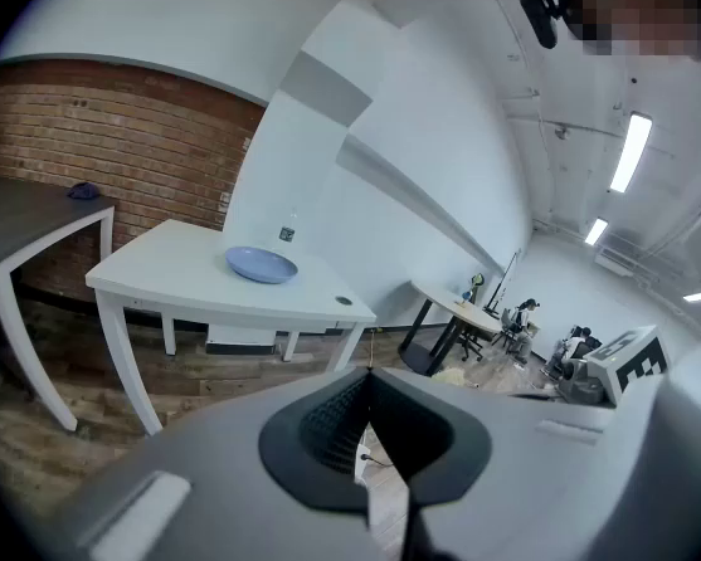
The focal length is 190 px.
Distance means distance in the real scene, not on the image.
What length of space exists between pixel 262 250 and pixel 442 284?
7.349ft

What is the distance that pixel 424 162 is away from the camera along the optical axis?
1208 millimetres

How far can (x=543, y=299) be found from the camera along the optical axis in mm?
3032

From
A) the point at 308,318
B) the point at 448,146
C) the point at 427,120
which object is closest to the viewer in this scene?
the point at 308,318

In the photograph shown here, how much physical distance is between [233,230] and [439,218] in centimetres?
177.7

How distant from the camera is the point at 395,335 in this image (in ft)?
6.882

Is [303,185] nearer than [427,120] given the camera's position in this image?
Yes

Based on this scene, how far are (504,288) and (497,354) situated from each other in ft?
4.983

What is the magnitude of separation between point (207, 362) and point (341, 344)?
0.888 meters

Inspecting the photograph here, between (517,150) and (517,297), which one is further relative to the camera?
(517,297)

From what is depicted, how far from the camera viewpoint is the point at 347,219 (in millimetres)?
1308

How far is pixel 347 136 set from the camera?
92.7cm

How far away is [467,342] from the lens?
93.21 inches

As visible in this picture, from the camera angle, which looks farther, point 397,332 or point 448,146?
point 397,332

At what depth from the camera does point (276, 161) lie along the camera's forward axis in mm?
787

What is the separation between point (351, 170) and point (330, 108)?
44.3 cm

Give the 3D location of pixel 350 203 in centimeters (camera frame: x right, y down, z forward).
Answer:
(-0.5, -53.6, 126.1)

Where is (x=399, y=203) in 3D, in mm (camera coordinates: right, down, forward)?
(393, -635, 1449)

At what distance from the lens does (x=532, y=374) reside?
2349 mm

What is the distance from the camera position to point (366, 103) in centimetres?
71.3

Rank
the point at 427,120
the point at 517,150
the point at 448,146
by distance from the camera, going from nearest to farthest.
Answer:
the point at 427,120
the point at 448,146
the point at 517,150

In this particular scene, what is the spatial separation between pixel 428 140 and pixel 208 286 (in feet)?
5.110

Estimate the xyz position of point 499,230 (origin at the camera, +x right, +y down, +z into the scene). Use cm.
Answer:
(219.0, -74.9, 229.1)
